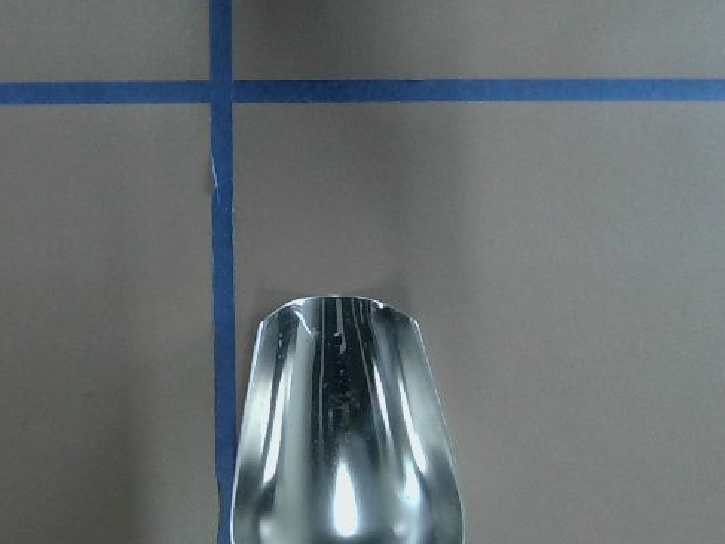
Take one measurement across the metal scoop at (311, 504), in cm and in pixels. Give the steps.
Real size ≈ 10.2 cm
Edge pixels: (232, 504), (459, 504)
Apparent size = 459 − 232 = 227 px
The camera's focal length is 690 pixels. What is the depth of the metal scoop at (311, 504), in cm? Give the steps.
Depth = focal length × real size ÷ apparent size = 690 × 10.2 ÷ 227 = 31.0 cm
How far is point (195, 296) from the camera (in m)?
0.318
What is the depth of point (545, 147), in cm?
31.9
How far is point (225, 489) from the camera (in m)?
0.324
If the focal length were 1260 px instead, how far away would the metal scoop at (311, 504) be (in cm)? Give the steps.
Depth = focal length × real size ÷ apparent size = 1260 × 10.2 ÷ 227 = 56.6 cm
